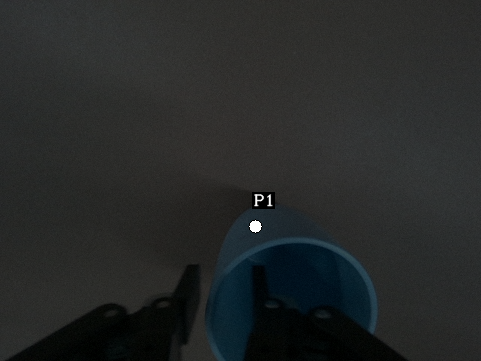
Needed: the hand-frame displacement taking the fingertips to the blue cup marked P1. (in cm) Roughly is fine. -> right 2 centimetres, up 4 centimetres and back 1 centimetre
